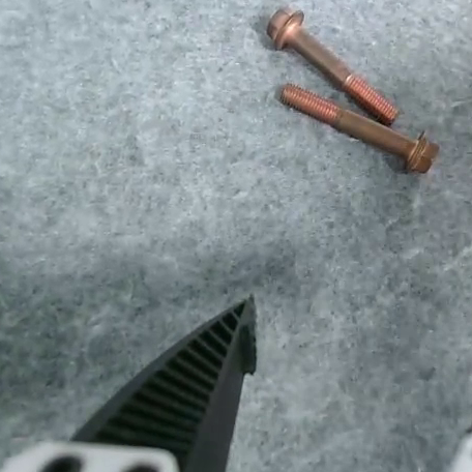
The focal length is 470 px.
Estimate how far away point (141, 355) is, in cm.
16.5
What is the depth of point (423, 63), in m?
0.246
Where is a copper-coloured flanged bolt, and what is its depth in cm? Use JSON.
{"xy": [286, 30], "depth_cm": 21.9}
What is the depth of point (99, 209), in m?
0.182
